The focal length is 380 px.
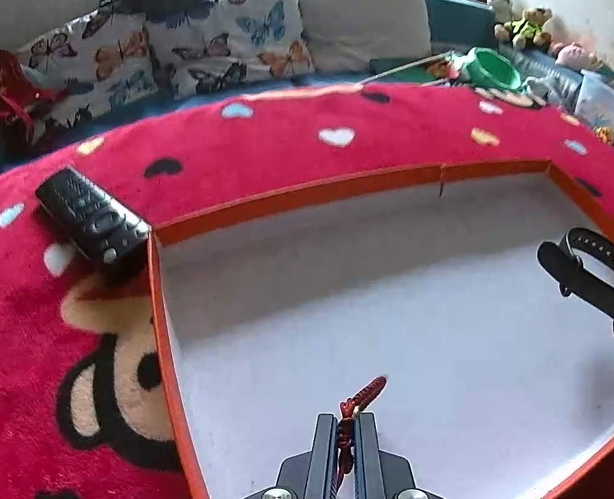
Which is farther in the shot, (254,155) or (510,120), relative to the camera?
(510,120)

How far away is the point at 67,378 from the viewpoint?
0.164 meters

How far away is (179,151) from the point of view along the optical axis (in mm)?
305

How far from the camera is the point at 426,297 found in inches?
7.58

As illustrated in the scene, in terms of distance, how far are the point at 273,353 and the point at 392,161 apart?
191mm

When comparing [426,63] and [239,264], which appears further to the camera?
[426,63]

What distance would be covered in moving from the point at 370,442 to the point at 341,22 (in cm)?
168.2

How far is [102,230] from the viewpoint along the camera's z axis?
0.700 feet

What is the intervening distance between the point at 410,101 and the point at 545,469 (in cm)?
37.8

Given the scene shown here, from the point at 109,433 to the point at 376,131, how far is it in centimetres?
30.9

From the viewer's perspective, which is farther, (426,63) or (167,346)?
(426,63)

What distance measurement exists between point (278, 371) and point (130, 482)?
87mm

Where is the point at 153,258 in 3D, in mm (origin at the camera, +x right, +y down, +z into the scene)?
(-77, 2, 178)

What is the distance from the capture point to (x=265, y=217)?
0.212 m

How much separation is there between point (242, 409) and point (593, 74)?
72.83 inches

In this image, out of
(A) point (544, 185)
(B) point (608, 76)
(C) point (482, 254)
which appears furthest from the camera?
(B) point (608, 76)

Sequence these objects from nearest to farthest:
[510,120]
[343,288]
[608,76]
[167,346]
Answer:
[167,346] < [343,288] < [510,120] < [608,76]

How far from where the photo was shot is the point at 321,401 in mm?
153

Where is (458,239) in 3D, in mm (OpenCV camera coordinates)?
(95, -9, 224)

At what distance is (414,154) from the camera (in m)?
0.304

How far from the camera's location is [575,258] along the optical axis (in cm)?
15.3

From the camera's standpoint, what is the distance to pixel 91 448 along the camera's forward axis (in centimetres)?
13.9

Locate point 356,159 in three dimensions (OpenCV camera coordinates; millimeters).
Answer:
(38, -72, 293)
